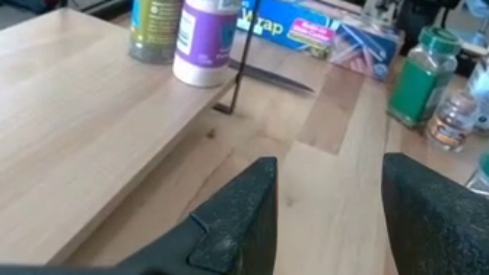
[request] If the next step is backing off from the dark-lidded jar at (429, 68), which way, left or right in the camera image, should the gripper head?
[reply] Left
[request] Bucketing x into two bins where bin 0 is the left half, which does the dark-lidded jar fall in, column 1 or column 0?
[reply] Column 1
